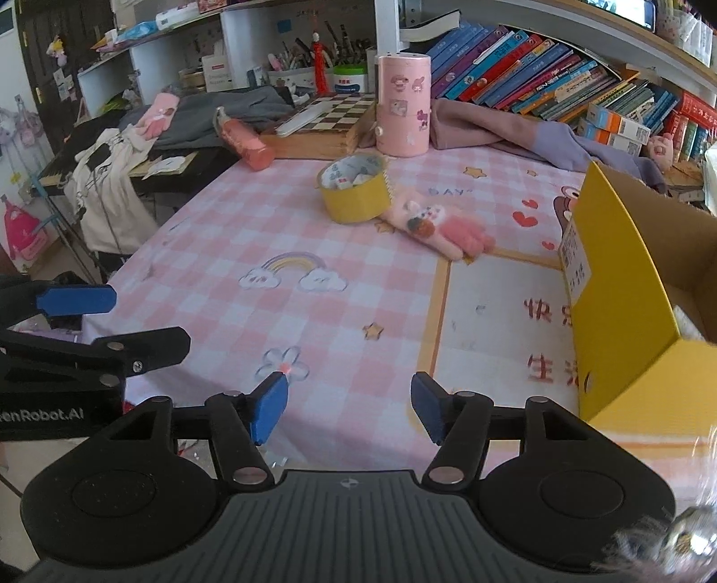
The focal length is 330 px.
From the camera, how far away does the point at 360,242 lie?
1.136ft

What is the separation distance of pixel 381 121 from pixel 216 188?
270 millimetres

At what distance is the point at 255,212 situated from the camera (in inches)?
15.82

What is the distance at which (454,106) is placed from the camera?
0.512 metres

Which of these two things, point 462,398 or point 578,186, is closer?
point 462,398

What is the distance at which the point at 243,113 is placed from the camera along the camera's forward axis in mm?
520

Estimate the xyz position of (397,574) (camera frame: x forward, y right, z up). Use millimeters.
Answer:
(34, 7, -38)

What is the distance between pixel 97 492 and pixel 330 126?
53.0 centimetres

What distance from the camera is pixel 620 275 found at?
0.588ft

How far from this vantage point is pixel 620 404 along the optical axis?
15.8 centimetres

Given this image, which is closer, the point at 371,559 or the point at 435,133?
the point at 371,559

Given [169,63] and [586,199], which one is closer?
[586,199]

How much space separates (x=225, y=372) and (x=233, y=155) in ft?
1.430

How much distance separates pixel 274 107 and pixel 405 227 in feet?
1.359

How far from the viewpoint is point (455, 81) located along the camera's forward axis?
56.8 cm

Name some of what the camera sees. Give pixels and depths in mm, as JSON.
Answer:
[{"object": "yellow box", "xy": [628, 287], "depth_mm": 167}]

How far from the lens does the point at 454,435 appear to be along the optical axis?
0.233 feet

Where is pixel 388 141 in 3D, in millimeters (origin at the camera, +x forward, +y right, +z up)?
(473, 65, 242)
